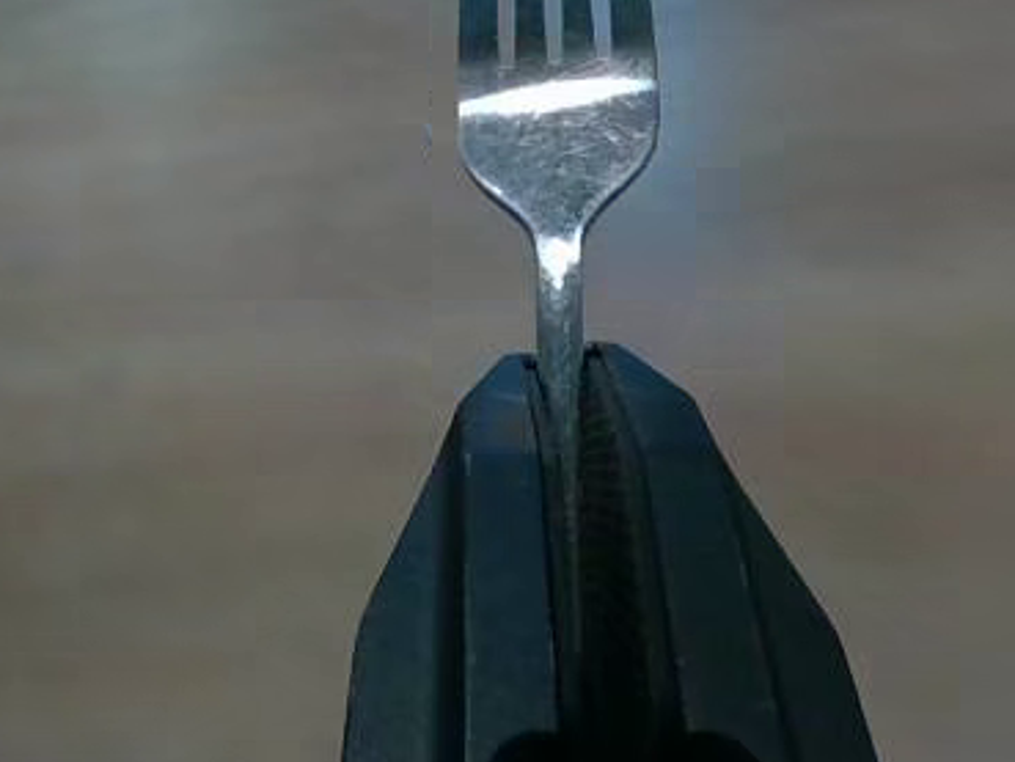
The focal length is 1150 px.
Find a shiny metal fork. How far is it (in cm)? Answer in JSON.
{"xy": [551, 133], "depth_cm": 11.7}
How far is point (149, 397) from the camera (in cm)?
21.0
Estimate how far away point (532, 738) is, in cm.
6.3
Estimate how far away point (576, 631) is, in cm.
7.1
